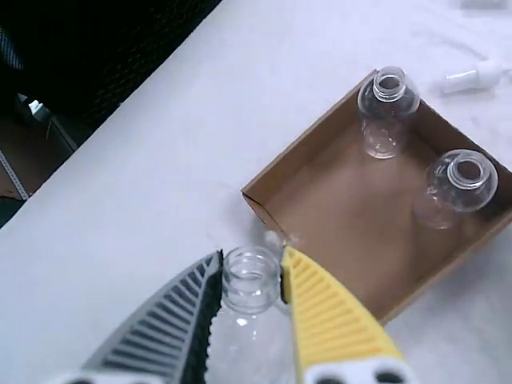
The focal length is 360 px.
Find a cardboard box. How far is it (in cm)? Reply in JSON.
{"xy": [340, 202], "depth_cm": 33.1}
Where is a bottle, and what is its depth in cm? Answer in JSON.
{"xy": [388, 99], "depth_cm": 24.6}
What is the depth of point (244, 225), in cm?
35.5
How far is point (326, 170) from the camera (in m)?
0.341
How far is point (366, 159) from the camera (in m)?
0.334
